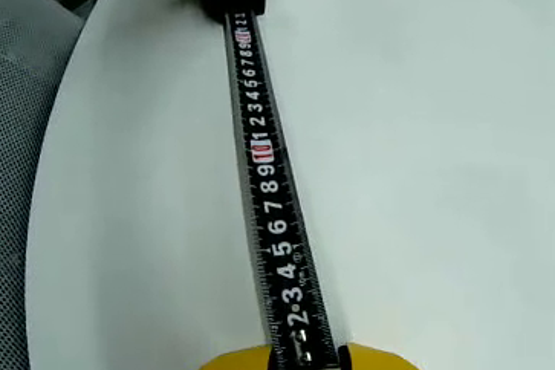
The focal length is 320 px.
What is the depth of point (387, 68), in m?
0.19
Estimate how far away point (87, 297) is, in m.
0.14
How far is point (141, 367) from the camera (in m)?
0.12
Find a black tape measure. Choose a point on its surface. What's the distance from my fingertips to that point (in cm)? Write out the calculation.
Where the fingertips would meet: pixel (318, 334), depth: about 12.5 cm
Black tape measure: pixel (291, 294), depth: about 12.7 cm
Ahead = object depth - fingertip depth = 12.7 - 12.5 = 0.2 cm
Right of the fingertips: about -1.1 cm
Down from the fingertips: about -1.8 cm
Straight-line distance = sqrt(ahead^2 + right^2 + down^2) = sqrt(0.2^2 + (-1.1)^2 + (-1.8)^2) = 2.1 cm
